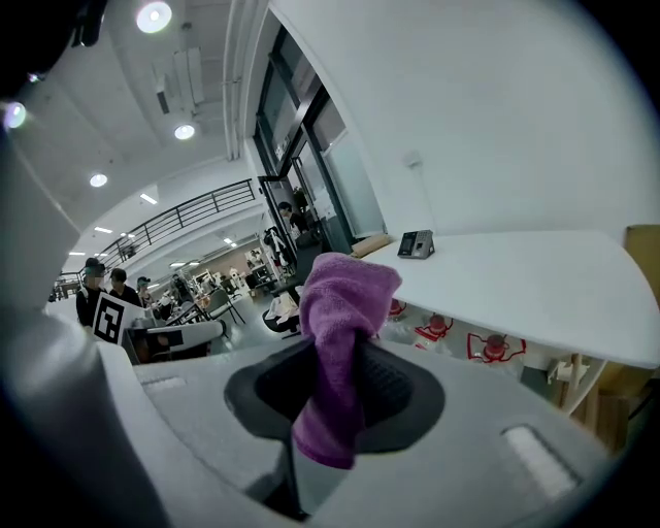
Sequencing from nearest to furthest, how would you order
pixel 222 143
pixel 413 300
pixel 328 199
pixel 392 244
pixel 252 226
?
pixel 413 300 → pixel 392 244 → pixel 328 199 → pixel 222 143 → pixel 252 226

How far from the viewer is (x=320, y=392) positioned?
8.7 cm

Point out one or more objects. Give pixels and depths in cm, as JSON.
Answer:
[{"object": "purple cloth", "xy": [340, 339], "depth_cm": 8.8}]

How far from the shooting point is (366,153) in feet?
3.309

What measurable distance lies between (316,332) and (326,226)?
2.569 metres

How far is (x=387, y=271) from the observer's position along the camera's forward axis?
0.368ft

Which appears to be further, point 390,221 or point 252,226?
point 252,226

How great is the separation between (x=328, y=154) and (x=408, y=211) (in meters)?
1.481

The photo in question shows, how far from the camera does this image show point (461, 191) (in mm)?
646

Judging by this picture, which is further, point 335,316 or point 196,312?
point 196,312

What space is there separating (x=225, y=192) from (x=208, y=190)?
1.813 ft

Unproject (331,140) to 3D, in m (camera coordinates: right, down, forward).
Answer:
(-0.009, -1.584, 1.731)

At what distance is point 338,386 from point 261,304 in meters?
3.627

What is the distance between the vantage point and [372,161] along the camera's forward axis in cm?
100.7

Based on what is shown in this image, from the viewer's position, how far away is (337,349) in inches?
3.44

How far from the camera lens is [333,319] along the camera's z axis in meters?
0.094

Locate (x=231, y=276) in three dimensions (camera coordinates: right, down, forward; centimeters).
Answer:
(-377.8, 55.3, 524.4)

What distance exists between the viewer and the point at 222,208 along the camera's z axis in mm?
4188
